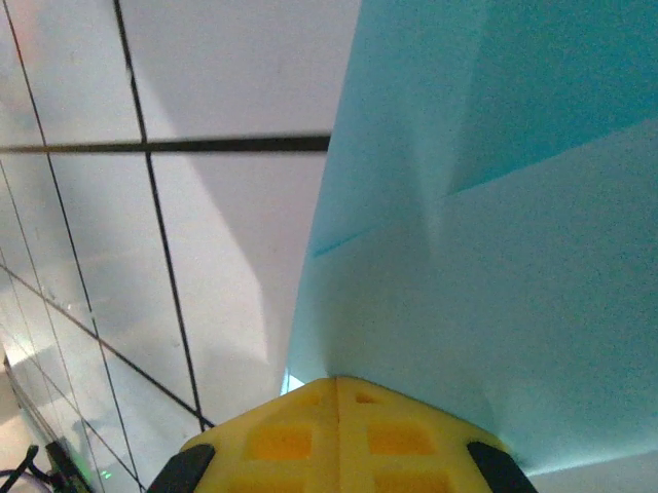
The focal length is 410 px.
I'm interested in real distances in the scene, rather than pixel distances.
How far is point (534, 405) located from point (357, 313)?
0.034 m

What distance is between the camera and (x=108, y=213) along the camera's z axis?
0.516 feet

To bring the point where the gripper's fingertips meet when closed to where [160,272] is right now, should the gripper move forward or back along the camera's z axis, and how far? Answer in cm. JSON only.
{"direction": "forward", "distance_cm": 4.8}

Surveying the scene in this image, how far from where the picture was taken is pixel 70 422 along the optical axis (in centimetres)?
35.3

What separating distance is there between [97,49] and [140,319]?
101 mm

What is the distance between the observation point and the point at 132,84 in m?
0.118

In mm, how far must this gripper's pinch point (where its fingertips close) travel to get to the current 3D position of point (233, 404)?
54

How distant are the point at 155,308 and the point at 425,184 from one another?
12.4cm

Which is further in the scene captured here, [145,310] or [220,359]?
[145,310]

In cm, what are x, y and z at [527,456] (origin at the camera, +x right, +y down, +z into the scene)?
(3.3, 3.4, 6.7)

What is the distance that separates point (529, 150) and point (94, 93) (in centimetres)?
14.0

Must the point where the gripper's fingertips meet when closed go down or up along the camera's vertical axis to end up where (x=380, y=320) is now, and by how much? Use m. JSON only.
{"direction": "up", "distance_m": 0.021}

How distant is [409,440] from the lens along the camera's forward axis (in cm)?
7.0

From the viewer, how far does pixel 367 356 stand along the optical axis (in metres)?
0.083

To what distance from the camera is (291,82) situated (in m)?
0.078

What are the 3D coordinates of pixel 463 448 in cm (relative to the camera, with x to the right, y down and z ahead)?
(2.0, 3.0, 6.1)

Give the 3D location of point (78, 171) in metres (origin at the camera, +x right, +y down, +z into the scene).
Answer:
(-0.104, -0.033, 0.167)

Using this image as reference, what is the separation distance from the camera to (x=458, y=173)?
6.0 cm

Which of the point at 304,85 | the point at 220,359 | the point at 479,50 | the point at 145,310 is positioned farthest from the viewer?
the point at 145,310

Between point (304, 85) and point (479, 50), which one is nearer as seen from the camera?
point (479, 50)

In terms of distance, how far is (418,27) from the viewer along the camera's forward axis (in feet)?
0.189

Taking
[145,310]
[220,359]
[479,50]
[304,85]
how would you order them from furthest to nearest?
[145,310], [220,359], [304,85], [479,50]

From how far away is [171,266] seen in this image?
5.30 inches

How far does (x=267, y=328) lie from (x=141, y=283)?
0.246 feet

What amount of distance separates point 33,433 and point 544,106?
0.747 metres

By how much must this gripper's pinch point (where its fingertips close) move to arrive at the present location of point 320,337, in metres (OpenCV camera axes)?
(-0.004, -0.015, -0.003)

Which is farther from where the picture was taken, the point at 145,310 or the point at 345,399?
the point at 145,310
